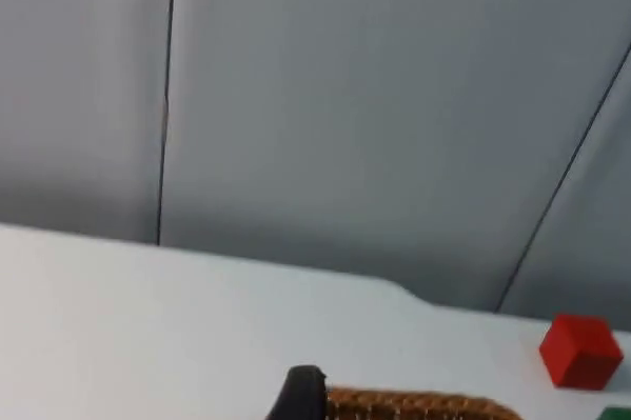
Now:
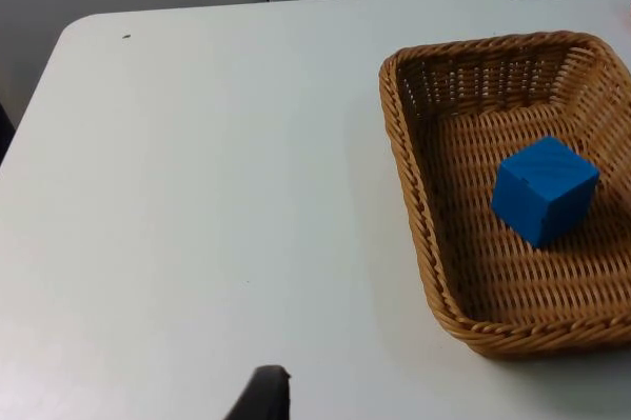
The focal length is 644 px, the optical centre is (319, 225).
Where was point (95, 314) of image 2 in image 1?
out of view
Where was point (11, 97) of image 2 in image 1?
out of view
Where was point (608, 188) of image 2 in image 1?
out of view
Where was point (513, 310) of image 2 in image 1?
out of view
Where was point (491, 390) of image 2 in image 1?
out of view
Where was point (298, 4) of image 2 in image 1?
[192, 263]
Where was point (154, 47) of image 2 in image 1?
[2, 289]
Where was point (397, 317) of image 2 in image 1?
out of view
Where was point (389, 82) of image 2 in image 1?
out of view
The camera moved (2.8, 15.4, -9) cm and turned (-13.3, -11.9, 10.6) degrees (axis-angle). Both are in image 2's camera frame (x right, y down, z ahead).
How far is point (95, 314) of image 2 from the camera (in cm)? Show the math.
In image 1: out of view, so can't triangulate
Depth by eye: about 48.7 cm
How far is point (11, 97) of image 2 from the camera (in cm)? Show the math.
In image 1: out of view, so can't triangulate
Depth by eye: about 94.7 cm
